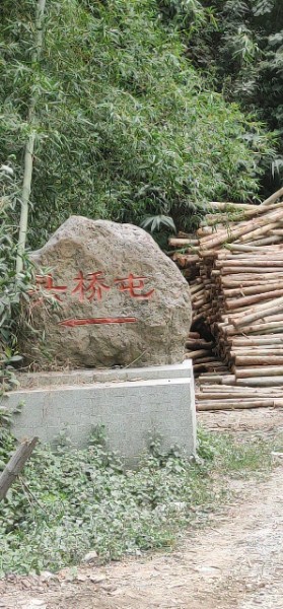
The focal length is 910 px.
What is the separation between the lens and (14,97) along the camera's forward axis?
7.63 metres

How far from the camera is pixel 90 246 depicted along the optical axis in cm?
696

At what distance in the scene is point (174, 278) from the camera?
708cm

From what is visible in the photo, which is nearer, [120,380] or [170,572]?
[170,572]

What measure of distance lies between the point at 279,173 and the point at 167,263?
7537 mm

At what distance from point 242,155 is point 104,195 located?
5.43 feet

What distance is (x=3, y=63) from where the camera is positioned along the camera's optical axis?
24.6 ft

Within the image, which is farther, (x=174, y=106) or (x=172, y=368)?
(x=174, y=106)

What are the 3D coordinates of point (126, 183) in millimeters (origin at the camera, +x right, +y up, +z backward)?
(-158, 1255, -9398)

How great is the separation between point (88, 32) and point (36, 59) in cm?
70

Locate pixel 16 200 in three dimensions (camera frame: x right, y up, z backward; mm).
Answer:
(-1001, 834, -7281)

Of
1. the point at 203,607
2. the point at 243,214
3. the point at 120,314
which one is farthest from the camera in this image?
the point at 243,214

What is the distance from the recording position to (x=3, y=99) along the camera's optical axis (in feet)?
25.3

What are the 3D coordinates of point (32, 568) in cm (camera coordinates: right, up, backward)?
(-55, -134, -459)

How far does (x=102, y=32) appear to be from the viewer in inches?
317

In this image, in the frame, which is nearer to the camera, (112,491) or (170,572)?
(170,572)

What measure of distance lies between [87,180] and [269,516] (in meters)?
4.36

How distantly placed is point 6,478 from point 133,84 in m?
4.67

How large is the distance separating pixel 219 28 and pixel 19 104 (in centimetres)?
801

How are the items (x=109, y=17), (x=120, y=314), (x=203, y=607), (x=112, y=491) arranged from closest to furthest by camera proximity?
(x=203, y=607) → (x=112, y=491) → (x=120, y=314) → (x=109, y=17)

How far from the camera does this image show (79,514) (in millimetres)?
5543

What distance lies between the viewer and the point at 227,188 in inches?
408

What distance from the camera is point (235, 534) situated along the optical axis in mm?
5324
